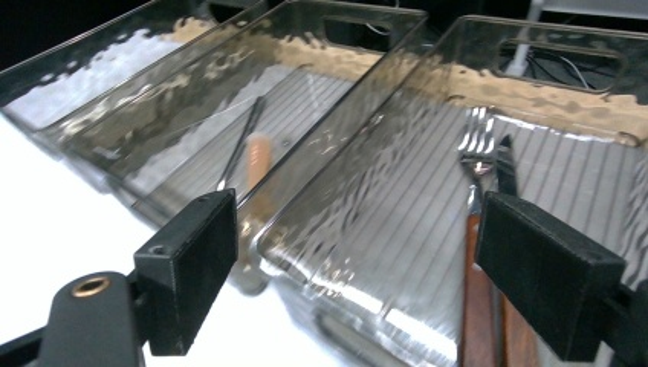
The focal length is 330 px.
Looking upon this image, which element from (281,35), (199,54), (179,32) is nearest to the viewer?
(199,54)

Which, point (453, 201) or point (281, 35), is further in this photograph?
point (281, 35)

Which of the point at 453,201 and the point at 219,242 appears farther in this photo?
the point at 453,201

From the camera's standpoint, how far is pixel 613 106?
0.247 m

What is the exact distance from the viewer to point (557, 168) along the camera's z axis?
244mm

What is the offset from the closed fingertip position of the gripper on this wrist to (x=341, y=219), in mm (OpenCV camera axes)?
(3, 14, 105)

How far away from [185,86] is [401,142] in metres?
0.189

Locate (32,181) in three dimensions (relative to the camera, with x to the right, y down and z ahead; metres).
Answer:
(-0.288, -0.004, 0.327)

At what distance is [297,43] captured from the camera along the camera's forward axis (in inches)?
14.80

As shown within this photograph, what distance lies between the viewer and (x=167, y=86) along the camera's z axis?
0.286 m

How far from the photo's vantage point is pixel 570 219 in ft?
0.709

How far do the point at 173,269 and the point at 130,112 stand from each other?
0.891 ft

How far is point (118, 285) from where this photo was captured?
5.9cm

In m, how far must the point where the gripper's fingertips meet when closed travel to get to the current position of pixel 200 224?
0.052

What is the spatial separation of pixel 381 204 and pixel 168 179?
19.0 cm

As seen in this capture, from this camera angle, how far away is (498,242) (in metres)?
0.086

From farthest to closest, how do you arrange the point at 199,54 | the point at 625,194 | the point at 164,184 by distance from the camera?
the point at 199,54 → the point at 164,184 → the point at 625,194

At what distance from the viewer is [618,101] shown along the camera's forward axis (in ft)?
0.800

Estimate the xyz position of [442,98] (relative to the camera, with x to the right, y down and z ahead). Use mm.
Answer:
(109, -79, 302)

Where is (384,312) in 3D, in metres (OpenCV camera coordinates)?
(0.036, 0.075, 0.194)

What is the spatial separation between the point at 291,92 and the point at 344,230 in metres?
0.195

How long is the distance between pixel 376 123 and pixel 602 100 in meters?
0.184

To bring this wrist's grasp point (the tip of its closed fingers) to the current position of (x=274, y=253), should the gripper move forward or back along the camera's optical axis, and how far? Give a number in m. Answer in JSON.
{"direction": "forward", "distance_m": 0.048}

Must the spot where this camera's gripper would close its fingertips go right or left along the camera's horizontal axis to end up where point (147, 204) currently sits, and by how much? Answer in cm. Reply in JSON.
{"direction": "left", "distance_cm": 10.5}

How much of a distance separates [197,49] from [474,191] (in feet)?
0.907

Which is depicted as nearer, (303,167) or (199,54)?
(303,167)

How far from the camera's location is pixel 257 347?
190 millimetres
